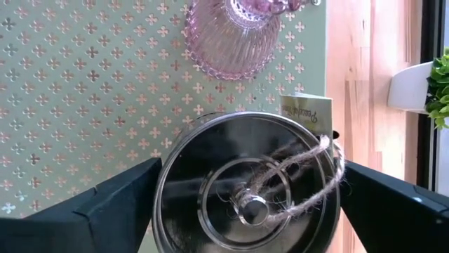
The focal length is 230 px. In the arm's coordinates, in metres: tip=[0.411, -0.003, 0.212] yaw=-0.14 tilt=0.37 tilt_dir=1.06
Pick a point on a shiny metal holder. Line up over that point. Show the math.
Shiny metal holder: pixel (236, 187)
Where the gripper would land: (251, 165)
Gap right in the picture ≈ -0.010 m
Gap up in the picture ≈ -0.005 m
Picture right, in the arm's axes = (cos(yaw), sin(yaw)) = (cos(-0.14), sin(-0.14)) = (0.990, -0.140)
Picture up, in the arm's axes = (-sin(yaw), cos(yaw)) = (0.140, 0.990)
Move = gap right × picture right + gap up × picture up = -0.010 × (0.990, -0.140) + (-0.005) × (0.140, 0.990) = (-0.011, -0.004) m
New position = tip + move = (0.411, -0.003) + (-0.011, -0.004) = (0.400, -0.007) m
Length of the move = √((-0.011)² + (-0.004)²) = 0.012 m
Lined up to begin with (within 0.02 m)? 0.012 < 0.02, so yes
